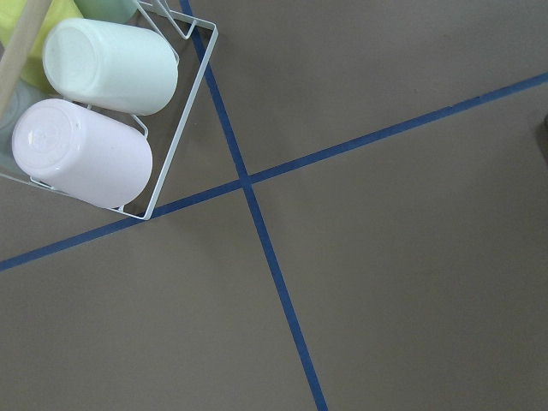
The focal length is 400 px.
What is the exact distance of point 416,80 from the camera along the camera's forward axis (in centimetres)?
43.0

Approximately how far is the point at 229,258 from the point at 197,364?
11.2 centimetres

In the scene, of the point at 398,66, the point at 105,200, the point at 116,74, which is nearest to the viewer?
the point at 116,74

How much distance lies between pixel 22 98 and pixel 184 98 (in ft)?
0.58

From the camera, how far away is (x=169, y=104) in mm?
437

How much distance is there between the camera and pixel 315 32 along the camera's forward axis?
1.447 ft

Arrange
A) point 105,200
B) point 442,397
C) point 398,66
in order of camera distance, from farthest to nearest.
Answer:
1. point 398,66
2. point 442,397
3. point 105,200

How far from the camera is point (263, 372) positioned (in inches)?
15.81

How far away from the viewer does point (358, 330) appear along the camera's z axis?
40.2 centimetres

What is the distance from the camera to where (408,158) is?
1.380 feet

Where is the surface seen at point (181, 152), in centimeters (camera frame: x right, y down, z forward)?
(-10.0, -6.0, 43.2)

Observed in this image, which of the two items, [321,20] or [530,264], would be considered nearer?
[530,264]

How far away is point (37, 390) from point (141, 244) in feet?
0.60

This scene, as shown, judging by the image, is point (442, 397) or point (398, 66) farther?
point (398, 66)

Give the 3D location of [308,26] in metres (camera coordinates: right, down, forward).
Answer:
(0.038, -0.201, 0.442)

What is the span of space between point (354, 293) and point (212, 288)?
14.6 cm

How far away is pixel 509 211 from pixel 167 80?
35.9 centimetres

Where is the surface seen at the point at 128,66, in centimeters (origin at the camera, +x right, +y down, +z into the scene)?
(-10.9, -10.6, 29.8)

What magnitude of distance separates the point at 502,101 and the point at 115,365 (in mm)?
491

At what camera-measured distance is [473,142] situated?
419 mm

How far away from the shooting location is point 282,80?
437 mm

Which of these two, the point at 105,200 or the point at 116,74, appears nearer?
the point at 116,74

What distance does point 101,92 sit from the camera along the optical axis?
0.947ft
